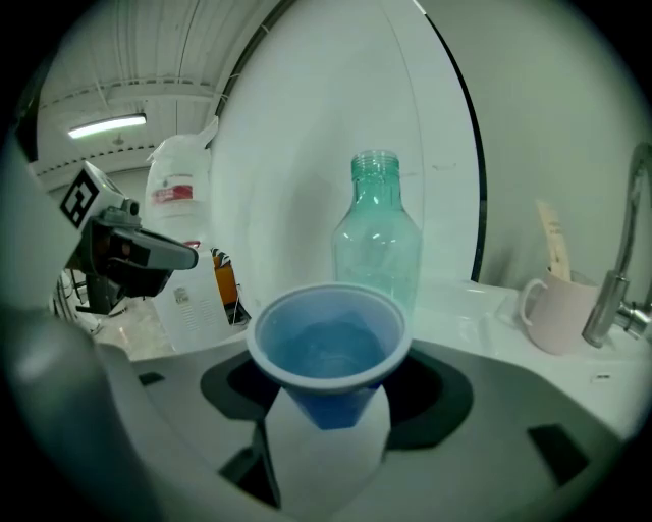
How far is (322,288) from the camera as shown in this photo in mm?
107

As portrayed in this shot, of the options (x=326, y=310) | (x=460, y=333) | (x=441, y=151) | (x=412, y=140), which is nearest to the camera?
(x=326, y=310)

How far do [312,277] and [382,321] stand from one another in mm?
418

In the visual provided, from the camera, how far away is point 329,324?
4.30 inches

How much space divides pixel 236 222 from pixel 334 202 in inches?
38.56

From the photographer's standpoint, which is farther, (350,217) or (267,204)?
(267,204)

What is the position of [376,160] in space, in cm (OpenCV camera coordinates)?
(5.6, -11.8, 16.3)

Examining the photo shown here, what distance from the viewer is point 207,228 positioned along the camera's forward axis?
1.861ft

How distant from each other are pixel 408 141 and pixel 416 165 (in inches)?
2.10

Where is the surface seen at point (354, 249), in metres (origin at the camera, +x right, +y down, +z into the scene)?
(0.032, -0.012, 0.199)

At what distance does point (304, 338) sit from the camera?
0.11m

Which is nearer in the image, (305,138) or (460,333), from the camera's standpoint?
(460,333)

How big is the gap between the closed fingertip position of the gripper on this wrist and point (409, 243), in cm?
13.2

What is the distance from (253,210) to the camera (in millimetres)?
771

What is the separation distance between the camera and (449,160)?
19.2 centimetres

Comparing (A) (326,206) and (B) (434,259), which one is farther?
(A) (326,206)

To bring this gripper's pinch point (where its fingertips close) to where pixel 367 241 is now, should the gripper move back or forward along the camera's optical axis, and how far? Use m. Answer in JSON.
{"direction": "forward", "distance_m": 0.076}

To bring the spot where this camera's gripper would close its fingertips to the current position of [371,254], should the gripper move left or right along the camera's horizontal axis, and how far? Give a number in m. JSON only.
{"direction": "right", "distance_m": 0.057}

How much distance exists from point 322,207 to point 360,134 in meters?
0.21

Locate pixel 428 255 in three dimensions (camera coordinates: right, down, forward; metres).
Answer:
(0.182, -0.006, 0.255)

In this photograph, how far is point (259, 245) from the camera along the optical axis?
0.78m

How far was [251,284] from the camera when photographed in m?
1.03

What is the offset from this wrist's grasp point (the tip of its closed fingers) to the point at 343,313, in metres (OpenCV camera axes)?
(0.017, -0.013, 0.000)

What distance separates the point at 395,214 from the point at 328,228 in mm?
260

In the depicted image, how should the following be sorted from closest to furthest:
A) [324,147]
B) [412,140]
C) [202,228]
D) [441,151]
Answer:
[441,151] < [412,140] < [324,147] < [202,228]

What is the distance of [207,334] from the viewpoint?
0.54 metres

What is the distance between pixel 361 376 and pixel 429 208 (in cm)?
28.2
